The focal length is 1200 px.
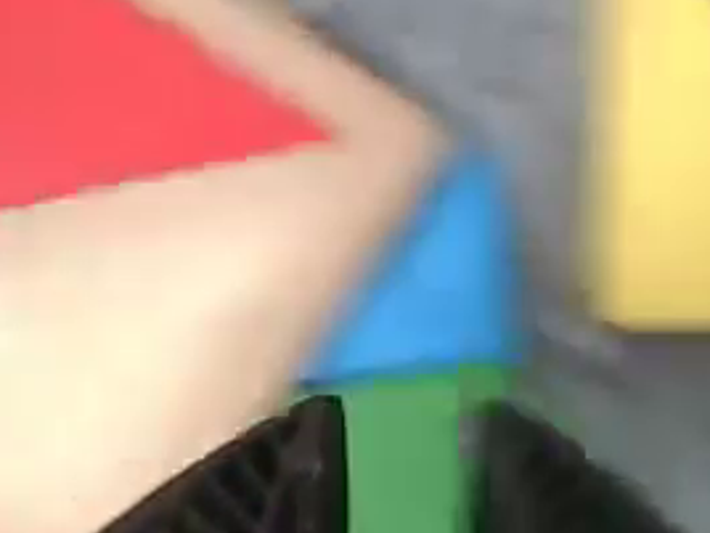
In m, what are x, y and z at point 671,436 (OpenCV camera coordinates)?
(0.053, 0.029, 0.202)

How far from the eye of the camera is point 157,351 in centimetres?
18.5

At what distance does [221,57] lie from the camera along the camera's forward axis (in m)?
0.184

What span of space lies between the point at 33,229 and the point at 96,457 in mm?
36

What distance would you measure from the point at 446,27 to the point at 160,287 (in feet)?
0.204

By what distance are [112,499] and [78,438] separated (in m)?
0.011

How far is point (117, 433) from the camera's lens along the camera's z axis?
0.185m

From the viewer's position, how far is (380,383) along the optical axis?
0.189 metres

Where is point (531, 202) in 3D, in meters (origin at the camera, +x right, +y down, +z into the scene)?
(0.029, -0.010, 0.197)

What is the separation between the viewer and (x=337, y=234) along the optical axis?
18.6 centimetres

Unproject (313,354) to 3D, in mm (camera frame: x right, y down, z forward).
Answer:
(-6, 14, 188)

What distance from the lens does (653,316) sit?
192mm

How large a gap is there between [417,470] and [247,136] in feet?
0.191

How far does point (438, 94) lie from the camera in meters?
0.195

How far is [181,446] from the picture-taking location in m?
0.186

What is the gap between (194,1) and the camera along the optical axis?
0.184m

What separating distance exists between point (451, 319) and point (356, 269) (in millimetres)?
17

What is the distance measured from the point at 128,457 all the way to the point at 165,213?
0.123 ft
